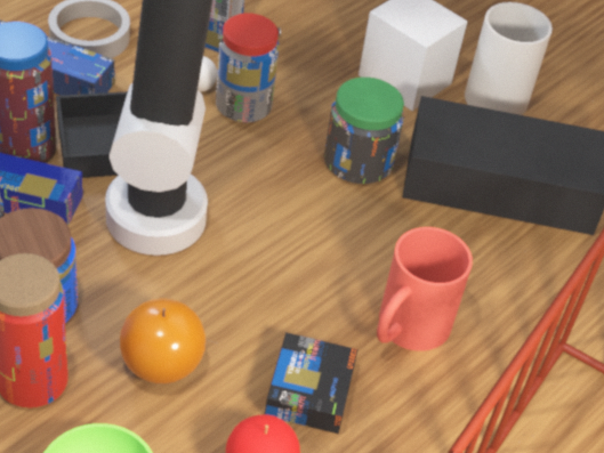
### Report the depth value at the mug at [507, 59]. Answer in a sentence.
The estimated depth of the mug at [507, 59] from the camera is 4.4 ft.

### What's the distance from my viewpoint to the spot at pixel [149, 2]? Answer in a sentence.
The distance from the camera to the spot at pixel [149, 2] comes out to 3.3 ft.

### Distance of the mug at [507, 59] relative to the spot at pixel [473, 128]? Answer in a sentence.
The Euclidean distance from the spot at pixel [473, 128] to the mug at [507, 59] measures 0.3 ft.

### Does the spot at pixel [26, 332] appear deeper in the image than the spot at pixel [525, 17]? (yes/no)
no

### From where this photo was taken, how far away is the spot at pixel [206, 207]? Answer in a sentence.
The range from the camera to the spot at pixel [206, 207] is 4.0 ft.

